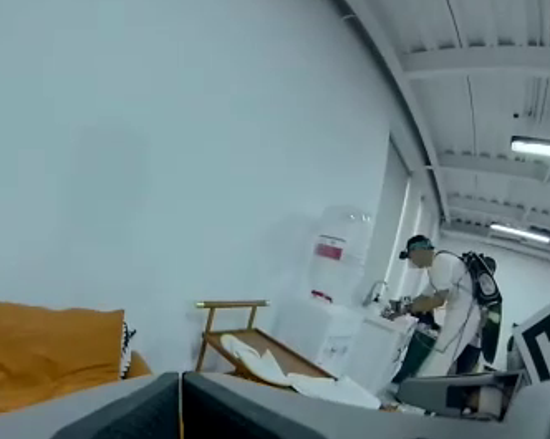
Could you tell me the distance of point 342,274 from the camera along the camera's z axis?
1228mm

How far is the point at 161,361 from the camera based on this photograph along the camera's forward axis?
82.1 centimetres

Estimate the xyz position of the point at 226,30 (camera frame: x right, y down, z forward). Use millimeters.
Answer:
(-135, -753, 891)

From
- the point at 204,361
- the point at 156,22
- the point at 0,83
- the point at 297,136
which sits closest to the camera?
the point at 0,83

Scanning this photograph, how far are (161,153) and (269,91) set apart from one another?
599 millimetres

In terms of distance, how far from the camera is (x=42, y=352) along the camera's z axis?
0.36m

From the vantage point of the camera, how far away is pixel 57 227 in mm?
504

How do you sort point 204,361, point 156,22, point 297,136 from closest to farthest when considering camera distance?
point 156,22, point 204,361, point 297,136

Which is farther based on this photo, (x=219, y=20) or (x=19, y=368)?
(x=219, y=20)

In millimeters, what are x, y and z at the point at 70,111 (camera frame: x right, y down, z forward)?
(-520, -322, 507)

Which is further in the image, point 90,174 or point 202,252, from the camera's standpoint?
point 202,252

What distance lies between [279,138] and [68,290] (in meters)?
1.05

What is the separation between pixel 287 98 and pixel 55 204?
107.7cm

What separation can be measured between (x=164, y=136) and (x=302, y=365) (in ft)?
2.99

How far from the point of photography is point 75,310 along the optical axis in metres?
0.48

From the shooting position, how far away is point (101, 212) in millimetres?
604

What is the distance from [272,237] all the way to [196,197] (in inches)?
18.19

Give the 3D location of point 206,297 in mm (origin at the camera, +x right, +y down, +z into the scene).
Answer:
(-263, 313, 950)

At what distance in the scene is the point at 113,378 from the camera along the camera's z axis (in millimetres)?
490

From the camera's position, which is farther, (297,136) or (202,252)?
(297,136)

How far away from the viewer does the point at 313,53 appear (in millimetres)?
1342

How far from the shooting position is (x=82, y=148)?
544mm

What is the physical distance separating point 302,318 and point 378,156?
147.6cm
